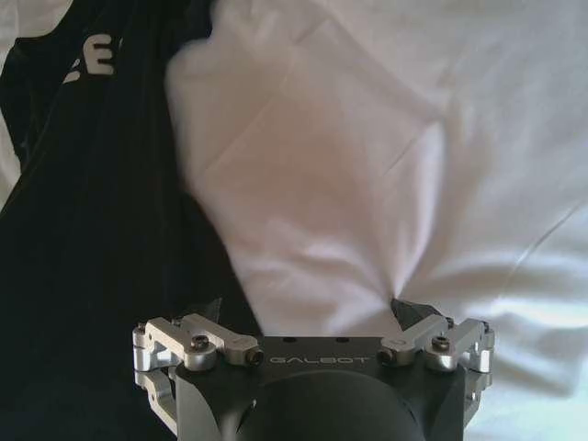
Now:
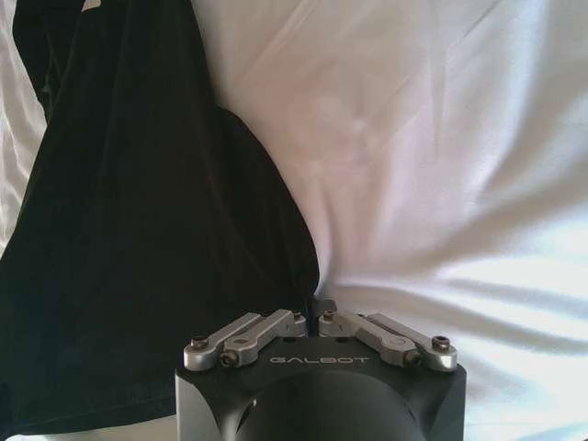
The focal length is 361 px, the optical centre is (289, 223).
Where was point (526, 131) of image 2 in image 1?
[433, 248]
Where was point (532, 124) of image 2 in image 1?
[437, 242]
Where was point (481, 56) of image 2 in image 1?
[400, 181]
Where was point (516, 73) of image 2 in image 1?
[426, 199]
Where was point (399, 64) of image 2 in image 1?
[337, 178]
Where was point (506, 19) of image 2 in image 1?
[418, 155]
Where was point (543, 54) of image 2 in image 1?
[445, 187]
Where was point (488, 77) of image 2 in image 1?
[405, 199]
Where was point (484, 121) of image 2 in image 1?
[402, 235]
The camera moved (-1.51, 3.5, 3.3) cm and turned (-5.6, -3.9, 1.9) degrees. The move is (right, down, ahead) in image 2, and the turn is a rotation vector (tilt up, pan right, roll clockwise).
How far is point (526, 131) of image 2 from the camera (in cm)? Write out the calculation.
Same point in image 1: (433, 248)
Lens distortion: small
Corrected for the turn = (433, 248) rotated by (5.6, 3.9, -1.9) degrees = (462, 208)
Parallax in y = 208 - 131 = 77 px
Pixels from centre = 208 - 223 = -15 px
Depth = (focal length * move down - pixels from centre * move ahead) / parallax = (361 * 3.5 - (-15) * 3.3) / 77 = (1263.5 - (-49.5)) / 77 = 1313 / 77 = 17.1 cm
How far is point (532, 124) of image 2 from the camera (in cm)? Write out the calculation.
Same point in image 1: (437, 242)
Lens distortion: small
Corrected for the turn = (437, 242) rotated by (5.6, 3.9, -1.9) degrees = (467, 201)
Parallax in y = 201 - 124 = 77 px
Pixels from centre = 201 - 223 = -22 px
Depth = (focal length * move down - pixels from centre * move ahead) / parallax = (361 * 3.5 - (-22) * 3.3) / 77 = (1263.5 - (-72.6)) / 77 = 1336.1 / 77 = 17.4 cm
